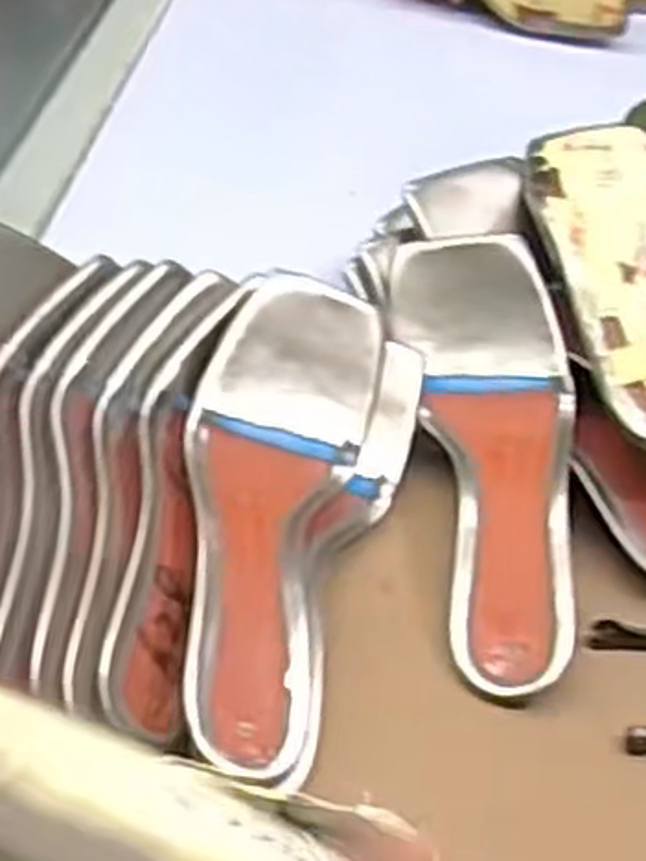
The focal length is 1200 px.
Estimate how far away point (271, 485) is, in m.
0.45
